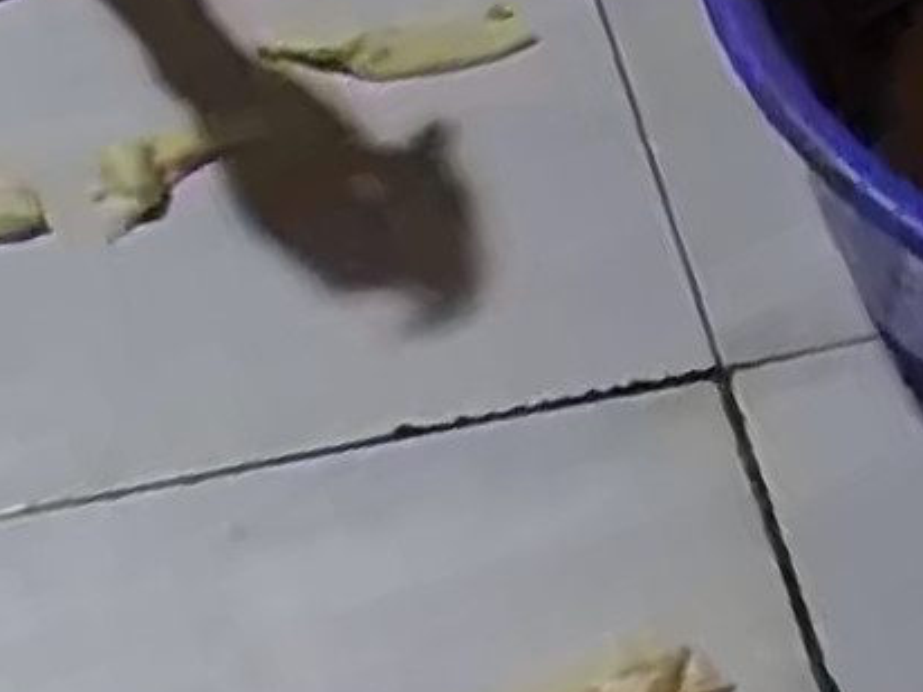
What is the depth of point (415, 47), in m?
0.69
